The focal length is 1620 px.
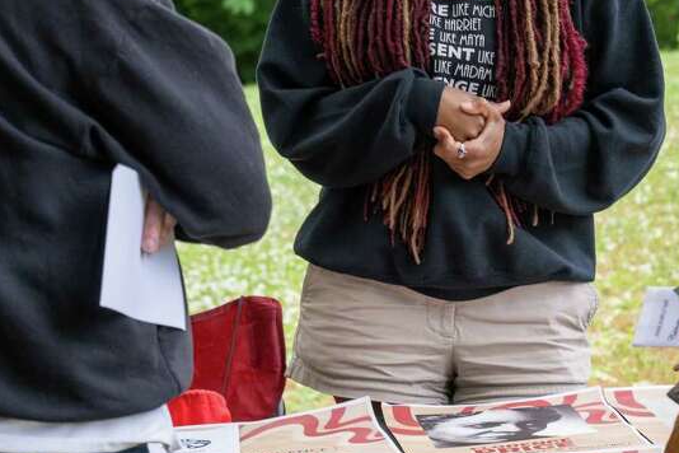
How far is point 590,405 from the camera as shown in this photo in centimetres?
253

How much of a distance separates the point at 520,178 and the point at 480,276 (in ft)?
0.52

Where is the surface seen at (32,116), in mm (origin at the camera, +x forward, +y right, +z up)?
(1553, -290, 105)

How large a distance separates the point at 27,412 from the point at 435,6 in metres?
1.14

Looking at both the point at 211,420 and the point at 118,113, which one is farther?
the point at 211,420

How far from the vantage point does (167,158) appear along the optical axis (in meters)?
1.58

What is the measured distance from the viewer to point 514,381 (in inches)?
100

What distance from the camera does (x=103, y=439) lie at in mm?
1631

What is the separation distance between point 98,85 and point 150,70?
5cm

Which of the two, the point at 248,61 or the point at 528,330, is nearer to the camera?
the point at 528,330

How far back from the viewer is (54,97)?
1.54 m

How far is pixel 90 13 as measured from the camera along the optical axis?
60.2 inches

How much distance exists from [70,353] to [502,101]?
1061mm

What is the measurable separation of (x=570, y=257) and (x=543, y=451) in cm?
34

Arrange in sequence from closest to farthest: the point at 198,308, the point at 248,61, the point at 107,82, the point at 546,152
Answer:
the point at 107,82, the point at 546,152, the point at 198,308, the point at 248,61

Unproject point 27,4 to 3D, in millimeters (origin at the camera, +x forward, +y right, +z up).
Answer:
(1527, -291, 207)

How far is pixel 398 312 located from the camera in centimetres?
251

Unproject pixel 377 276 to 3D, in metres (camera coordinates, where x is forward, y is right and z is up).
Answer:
(2.48, 0.06, -0.08)

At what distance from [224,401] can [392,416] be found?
30 centimetres

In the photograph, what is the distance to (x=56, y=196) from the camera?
62.0 inches

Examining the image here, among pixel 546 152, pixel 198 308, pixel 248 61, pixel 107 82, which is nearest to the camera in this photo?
pixel 107 82

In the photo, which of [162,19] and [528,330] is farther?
[528,330]

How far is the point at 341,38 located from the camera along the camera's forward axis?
98.0 inches
